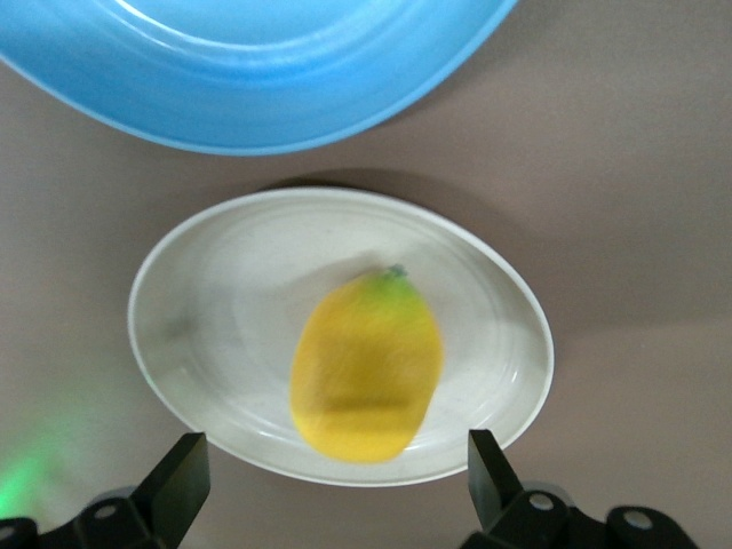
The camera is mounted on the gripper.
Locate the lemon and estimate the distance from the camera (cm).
(366,371), 17 centimeters
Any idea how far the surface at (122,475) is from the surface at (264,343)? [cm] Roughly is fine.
23
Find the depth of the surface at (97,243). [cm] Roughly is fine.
21
